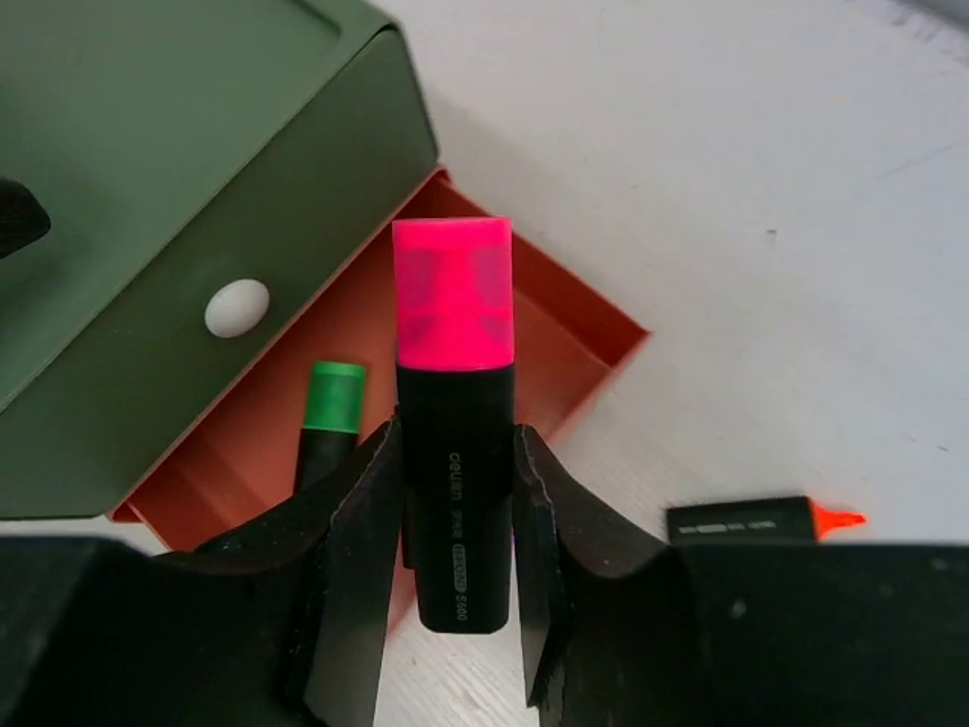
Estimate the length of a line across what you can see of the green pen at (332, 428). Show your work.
Actual size ≈ 2.5 cm
Edge pixels: (303, 424), (357, 433)
Size in pixels = √((357 − 303)² + (433 − 424)²) = 55 px
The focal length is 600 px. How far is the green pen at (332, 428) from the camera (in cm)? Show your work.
Distance = focal length × actual size ÷ size in pixels = 600 × 2.5 ÷ 55 = 27.3 cm
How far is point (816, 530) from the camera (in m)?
0.30
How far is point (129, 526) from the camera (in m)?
0.37
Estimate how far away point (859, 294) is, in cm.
34.6
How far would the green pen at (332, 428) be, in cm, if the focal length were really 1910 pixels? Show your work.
Distance = focal length × actual size ÷ size in pixels = 1910 × 2.5 ÷ 55 = 86.8 cm
